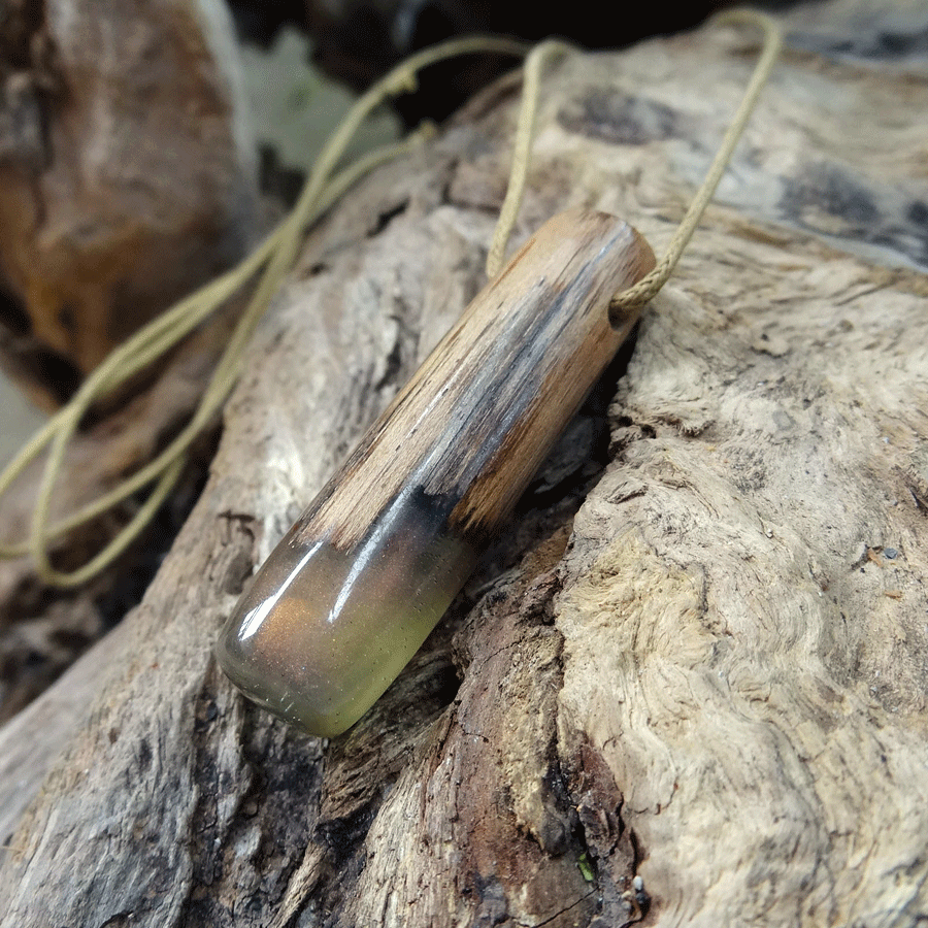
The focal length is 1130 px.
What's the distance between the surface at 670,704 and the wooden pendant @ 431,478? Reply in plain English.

The straight-line distance between the surface at 670,704 and the wooden pendant @ 431,478 is 1.0 inches.

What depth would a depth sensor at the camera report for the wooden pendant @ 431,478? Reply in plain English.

The wooden pendant @ 431,478 appears at a camera distance of 3.7 inches.

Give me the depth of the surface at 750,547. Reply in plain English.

As far as I can tell, the surface at 750,547 is 3.6 inches from the camera.

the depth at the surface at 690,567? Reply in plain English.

From where the picture was taken, the surface at 690,567 is about 3.5 inches away.

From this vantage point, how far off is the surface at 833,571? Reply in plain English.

The scene depth at the surface at 833,571 is 3.6 inches.

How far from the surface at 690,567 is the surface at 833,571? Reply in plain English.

distance from the surface at 833,571 to the surface at 690,567 is roughly 0.5 inches

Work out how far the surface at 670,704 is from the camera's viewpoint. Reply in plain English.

From where the picture was taken, the surface at 670,704 is about 3.3 inches away.

